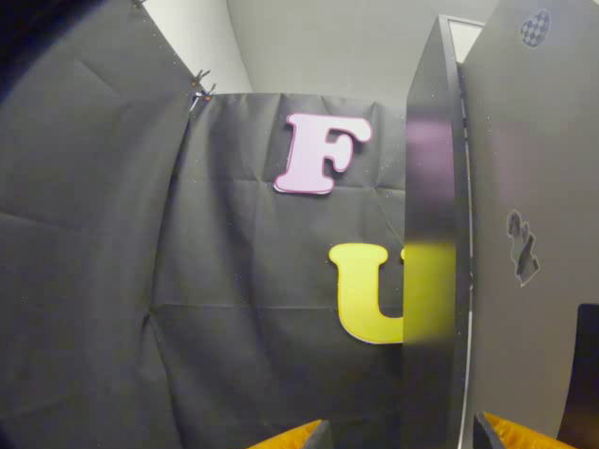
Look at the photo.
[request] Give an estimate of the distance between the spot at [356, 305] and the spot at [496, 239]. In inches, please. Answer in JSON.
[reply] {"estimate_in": 25.5}
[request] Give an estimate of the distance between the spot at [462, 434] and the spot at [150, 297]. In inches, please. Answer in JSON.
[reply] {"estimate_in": 33.6}
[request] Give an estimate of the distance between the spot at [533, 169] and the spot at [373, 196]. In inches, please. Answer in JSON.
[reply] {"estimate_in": 30.0}
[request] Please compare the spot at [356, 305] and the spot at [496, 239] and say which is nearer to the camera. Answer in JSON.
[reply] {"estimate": "spot at [496, 239]"}
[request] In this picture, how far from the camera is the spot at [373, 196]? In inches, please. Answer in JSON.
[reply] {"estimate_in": 37.9}
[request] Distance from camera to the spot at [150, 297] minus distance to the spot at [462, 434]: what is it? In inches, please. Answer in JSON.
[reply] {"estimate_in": 22.0}
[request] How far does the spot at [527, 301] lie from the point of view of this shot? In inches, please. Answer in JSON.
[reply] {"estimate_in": 7.7}
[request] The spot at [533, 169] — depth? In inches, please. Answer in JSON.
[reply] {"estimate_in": 8.0}
